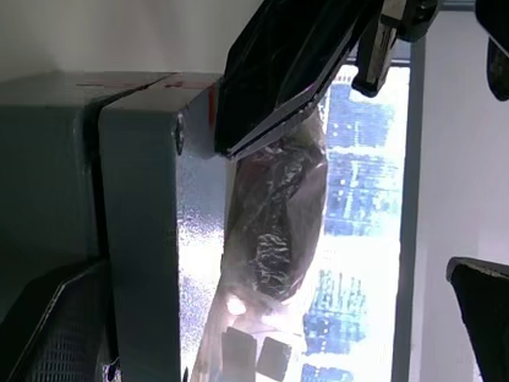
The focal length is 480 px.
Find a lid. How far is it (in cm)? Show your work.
Location: (297, 38)
Edge pixels: (251, 21), (334, 75)
Size in the image = sqrt((334 - 251)^2 + (75 - 21)^2) = 99 px
Physical size ≈ 2.5 cm
Distance = focal length * physical size / size in the image = 480 * 2.5 / 99 = 12.1 cm
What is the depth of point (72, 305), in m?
0.077
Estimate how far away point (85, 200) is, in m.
0.090
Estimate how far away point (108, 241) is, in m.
0.095
